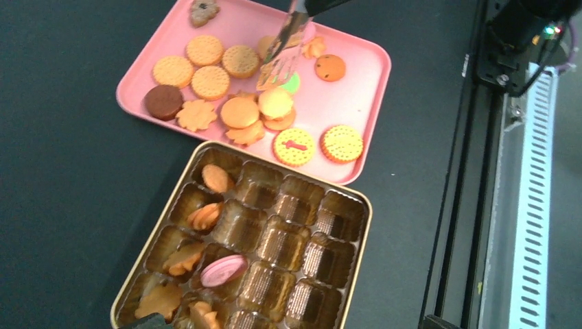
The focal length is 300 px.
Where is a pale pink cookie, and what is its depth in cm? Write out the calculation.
Location: (223, 270)
Edges: (200, 282), (246, 259)
Size in the image = sqrt((246 - 200)^2 + (282 - 259)^2) = 51 px
True size ≈ 4.3 cm
Depth = focal length * true size / size in the image = 300 * 4.3 / 51 = 25.3 cm
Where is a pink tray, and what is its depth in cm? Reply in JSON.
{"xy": [357, 68], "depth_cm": 40.7}
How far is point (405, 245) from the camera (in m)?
0.33
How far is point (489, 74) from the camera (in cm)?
41.7
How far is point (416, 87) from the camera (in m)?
0.41
